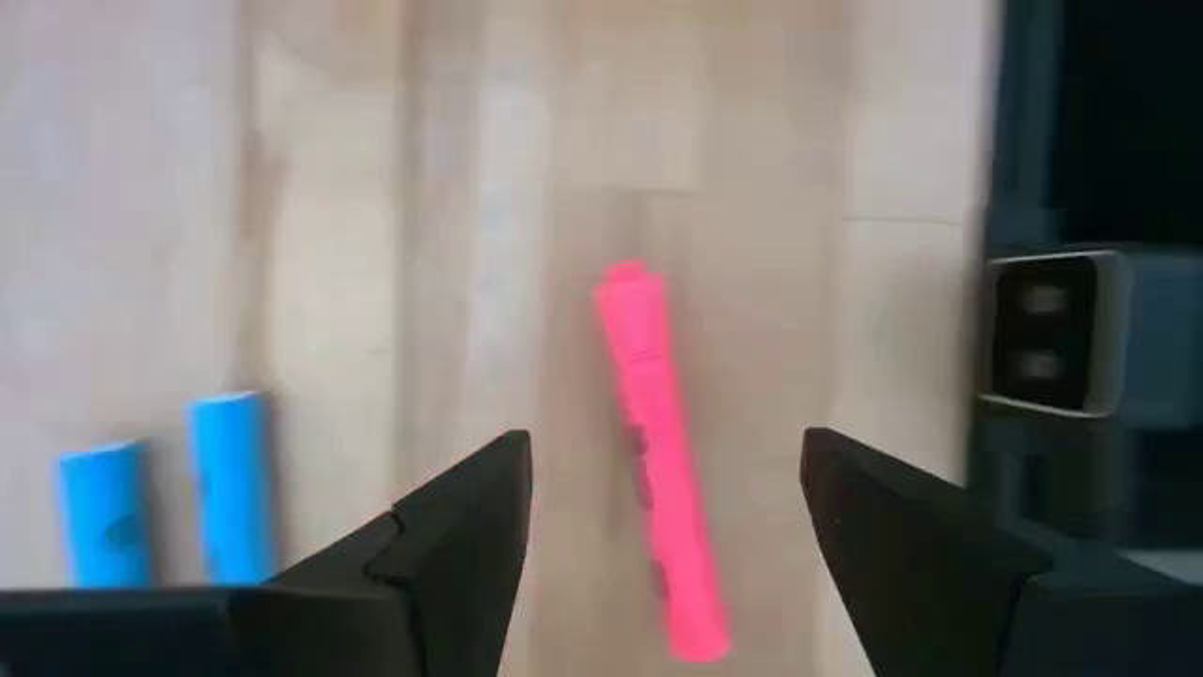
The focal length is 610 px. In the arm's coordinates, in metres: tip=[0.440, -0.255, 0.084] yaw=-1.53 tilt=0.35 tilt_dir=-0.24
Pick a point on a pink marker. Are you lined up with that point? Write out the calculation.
Pink marker: at (656, 461)
Going straight down, the gripper lands at: (613, 400)
Offset right in the picture ~ 0.013 m
Offset up in the picture ~ -0.019 m
Picture right, in the arm's axes = (cos(yaw), sin(yaw)) = (cos(-1.53), sin(-1.53)) = (0.041, -0.999)
Picture up, in the arm's axes = (-sin(yaw), cos(yaw)) = (0.999, 0.041)
Move = offset right * picture right + offset up * picture up = 0.013 * (0.041, -0.999) + (-0.019) * (0.999, 0.041) = (-0.018, -0.014) m
Target = tip + move = (0.440, -0.255) + (-0.018, -0.014) = (0.422, -0.269) m
Distance to move = sqrt((-0.018)**2 + (-0.014)**2) = 0.023 m
Lined up (within 0.02 m)? 0.023 >= 0.02, so no
